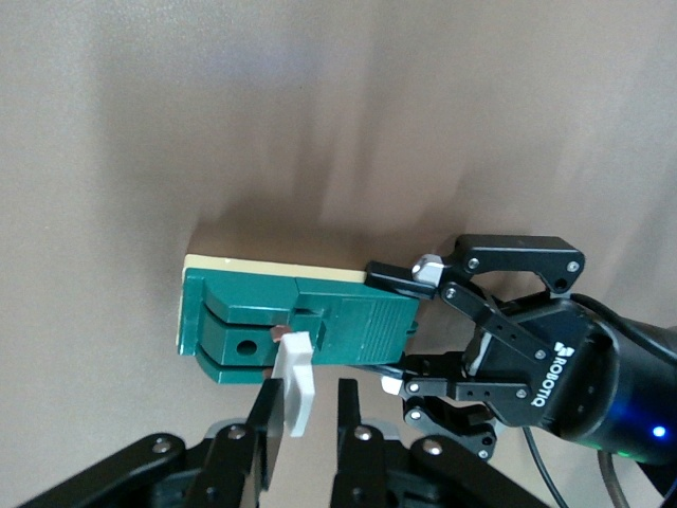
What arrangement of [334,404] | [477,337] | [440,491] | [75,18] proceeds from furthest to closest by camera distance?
[334,404], [477,337], [75,18], [440,491]

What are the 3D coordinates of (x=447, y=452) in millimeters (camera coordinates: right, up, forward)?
(28, -52, 107)

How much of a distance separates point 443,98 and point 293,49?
0.077 m

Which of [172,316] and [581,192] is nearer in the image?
[172,316]

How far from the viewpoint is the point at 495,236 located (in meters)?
0.215

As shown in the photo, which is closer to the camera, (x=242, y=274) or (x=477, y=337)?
(x=242, y=274)

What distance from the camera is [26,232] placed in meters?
0.178

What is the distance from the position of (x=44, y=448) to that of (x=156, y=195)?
16.0cm

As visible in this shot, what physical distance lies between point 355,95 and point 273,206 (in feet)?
0.216

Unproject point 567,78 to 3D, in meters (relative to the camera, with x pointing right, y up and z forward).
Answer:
(0.120, 0.094, 0.215)

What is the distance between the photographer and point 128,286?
0.200m

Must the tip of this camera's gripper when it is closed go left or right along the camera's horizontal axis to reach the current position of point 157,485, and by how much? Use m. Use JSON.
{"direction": "left", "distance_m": 0.035}

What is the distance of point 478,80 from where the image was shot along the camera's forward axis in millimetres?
204

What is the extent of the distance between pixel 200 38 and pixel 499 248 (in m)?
0.164

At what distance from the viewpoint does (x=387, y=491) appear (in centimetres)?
9.3

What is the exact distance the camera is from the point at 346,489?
8.9cm

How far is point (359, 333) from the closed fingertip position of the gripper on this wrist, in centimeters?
5.6

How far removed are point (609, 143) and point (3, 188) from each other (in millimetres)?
310

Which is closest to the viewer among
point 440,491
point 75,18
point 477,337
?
point 440,491

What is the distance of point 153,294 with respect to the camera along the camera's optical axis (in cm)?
20.5

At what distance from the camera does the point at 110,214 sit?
184 mm

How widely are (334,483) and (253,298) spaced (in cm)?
9.9

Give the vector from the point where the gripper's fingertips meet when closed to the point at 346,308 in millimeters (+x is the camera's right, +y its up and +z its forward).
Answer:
(13, 34, 39)

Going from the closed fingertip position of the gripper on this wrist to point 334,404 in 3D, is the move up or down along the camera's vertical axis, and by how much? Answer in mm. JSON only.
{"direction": "down", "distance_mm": 38}

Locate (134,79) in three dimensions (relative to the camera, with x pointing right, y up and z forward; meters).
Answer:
(-0.084, 0.072, 0.166)

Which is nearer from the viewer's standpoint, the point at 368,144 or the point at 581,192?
the point at 368,144

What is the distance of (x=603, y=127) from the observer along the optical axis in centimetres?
23.4
